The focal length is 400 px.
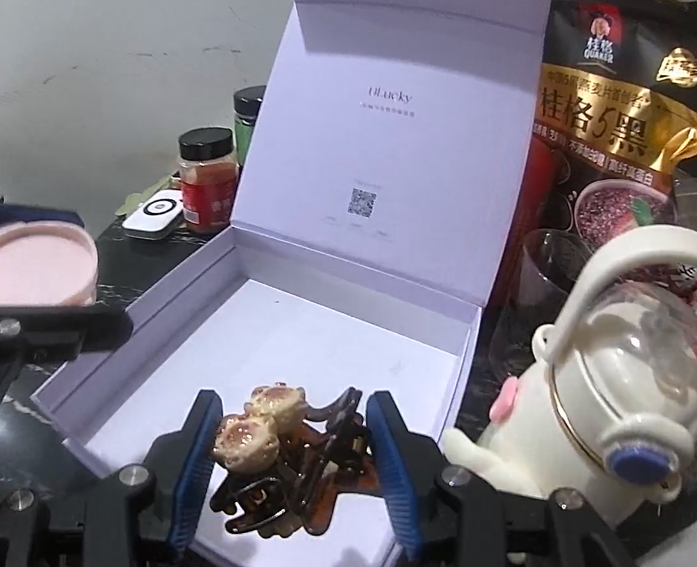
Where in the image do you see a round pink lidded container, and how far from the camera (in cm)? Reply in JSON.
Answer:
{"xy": [33, 263], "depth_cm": 12.0}

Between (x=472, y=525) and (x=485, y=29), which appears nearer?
(x=472, y=525)

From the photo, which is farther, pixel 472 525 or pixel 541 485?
pixel 541 485

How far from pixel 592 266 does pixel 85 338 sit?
0.591ft

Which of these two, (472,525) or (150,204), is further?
(150,204)

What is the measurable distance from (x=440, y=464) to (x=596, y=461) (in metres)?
0.089

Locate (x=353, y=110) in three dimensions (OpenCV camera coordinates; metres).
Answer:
(0.007, -0.137, 0.294)

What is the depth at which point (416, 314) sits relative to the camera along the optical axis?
308 mm

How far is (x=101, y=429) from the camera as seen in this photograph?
0.736ft

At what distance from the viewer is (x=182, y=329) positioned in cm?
30.2

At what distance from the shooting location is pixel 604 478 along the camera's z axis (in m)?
0.117

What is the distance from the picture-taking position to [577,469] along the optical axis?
4.92 inches

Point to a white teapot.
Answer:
(636, 366)

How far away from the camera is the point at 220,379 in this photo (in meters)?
0.274

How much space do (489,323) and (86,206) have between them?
668 mm

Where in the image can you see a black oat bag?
(629, 108)

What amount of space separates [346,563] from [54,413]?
20.2cm

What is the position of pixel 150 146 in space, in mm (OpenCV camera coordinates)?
(-289, -210, 512)

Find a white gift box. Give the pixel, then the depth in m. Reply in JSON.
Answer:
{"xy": [142, 315], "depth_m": 0.258}

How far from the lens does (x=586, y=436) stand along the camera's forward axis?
0.121 metres

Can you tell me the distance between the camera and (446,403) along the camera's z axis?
0.269 meters
